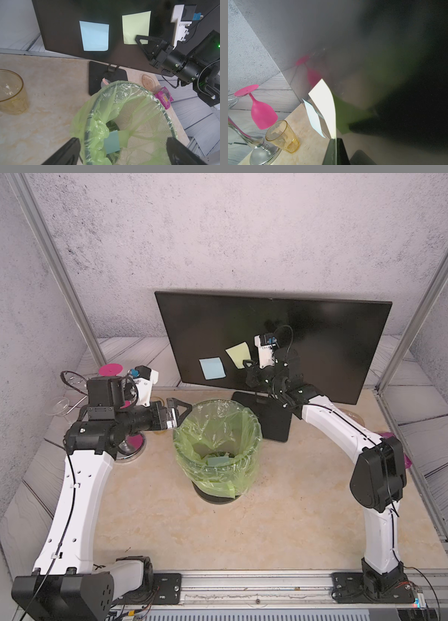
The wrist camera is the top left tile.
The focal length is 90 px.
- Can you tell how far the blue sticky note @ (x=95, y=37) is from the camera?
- about 27.9 centimetres
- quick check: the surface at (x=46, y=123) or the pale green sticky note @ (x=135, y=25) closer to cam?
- the pale green sticky note @ (x=135, y=25)
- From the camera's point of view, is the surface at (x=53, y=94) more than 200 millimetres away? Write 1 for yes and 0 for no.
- 1
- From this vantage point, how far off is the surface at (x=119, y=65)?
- about 39.1 centimetres
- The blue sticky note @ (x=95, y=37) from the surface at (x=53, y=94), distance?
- about 27.4 centimetres
